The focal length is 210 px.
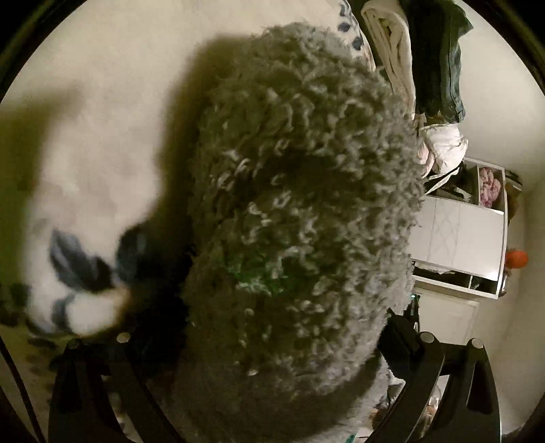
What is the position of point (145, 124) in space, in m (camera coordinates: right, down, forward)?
(-0.055, -0.046, 0.068)

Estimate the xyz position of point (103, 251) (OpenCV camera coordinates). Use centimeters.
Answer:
(-7.6, 0.9, 7.0)

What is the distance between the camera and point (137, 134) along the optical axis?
0.221 feet

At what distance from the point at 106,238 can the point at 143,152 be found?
0.041m

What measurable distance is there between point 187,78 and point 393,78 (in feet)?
1.277

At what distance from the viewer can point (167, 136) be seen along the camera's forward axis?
0.078 metres

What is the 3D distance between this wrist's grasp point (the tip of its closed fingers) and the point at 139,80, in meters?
0.136

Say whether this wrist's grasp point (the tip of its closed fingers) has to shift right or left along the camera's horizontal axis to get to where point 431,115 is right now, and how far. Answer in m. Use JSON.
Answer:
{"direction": "right", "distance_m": 0.347}

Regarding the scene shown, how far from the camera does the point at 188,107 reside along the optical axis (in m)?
0.081

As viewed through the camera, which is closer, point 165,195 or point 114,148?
point 114,148

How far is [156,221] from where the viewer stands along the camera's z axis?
88 millimetres

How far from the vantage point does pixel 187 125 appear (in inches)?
3.31

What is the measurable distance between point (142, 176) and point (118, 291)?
0.058 metres

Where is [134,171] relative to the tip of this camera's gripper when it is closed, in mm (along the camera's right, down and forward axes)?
(-60, -60, -59)

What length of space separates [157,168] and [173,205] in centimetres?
2.0

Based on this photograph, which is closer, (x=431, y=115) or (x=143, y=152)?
(x=143, y=152)

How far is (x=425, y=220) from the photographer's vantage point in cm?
215.3

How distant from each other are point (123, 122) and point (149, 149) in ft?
0.060

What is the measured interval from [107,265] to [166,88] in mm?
85

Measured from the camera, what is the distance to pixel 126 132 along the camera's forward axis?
2.49 inches

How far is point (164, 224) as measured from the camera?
92 millimetres

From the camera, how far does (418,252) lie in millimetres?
2157

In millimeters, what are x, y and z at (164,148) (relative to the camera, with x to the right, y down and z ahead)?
(-49, -37, 79)

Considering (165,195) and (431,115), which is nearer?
(165,195)
